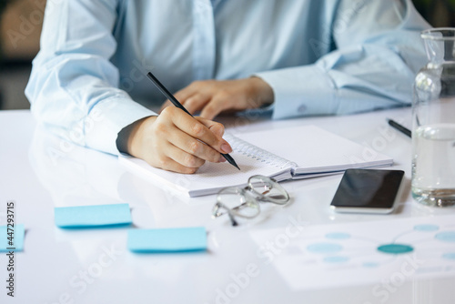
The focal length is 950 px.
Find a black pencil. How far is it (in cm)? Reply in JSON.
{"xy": [182, 107], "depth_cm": 107.6}
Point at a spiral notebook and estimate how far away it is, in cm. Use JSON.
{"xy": [269, 158], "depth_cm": 106.0}
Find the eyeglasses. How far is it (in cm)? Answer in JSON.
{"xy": [248, 198], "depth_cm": 94.9}
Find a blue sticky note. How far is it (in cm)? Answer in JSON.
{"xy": [167, 239], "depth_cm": 89.1}
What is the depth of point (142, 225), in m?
0.934
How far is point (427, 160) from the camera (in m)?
0.949
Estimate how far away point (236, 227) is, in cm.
92.2
